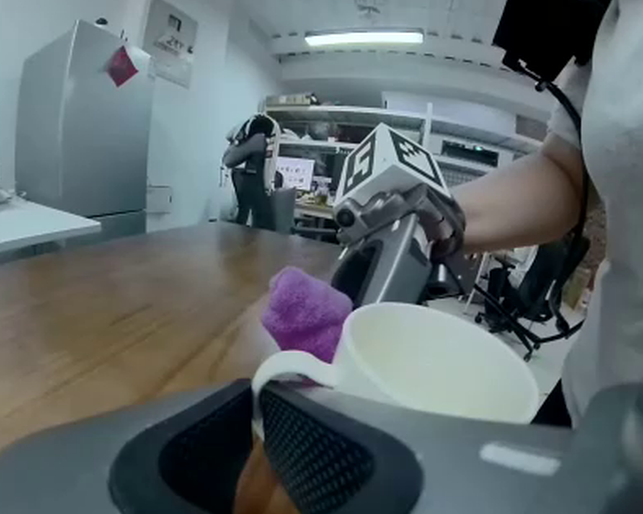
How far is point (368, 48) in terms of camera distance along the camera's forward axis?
112.68 inches

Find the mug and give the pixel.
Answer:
(446,363)

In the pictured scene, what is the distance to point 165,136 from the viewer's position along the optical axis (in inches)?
56.49

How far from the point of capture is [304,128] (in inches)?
133.47

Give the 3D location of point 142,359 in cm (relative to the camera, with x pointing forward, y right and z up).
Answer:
(15.0, -13.6, -8.3)

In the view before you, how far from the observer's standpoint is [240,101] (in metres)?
2.358

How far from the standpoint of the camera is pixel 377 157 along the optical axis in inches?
8.59

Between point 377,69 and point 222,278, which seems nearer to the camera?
point 222,278

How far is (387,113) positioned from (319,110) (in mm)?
792

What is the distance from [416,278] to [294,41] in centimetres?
389.3

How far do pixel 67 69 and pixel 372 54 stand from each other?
3.681 m

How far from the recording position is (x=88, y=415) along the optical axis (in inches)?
3.50

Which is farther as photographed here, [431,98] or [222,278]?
[431,98]

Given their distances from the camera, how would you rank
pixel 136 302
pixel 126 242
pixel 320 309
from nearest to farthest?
pixel 320 309 → pixel 136 302 → pixel 126 242

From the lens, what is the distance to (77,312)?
0.167 metres

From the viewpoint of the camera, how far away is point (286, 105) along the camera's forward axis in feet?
9.057

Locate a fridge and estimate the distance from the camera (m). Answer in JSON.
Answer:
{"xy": [80, 119], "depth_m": 0.596}

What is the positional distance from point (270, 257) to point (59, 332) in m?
0.382

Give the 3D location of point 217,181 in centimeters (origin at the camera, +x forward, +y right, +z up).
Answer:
(223.3, -100.3, 76.5)
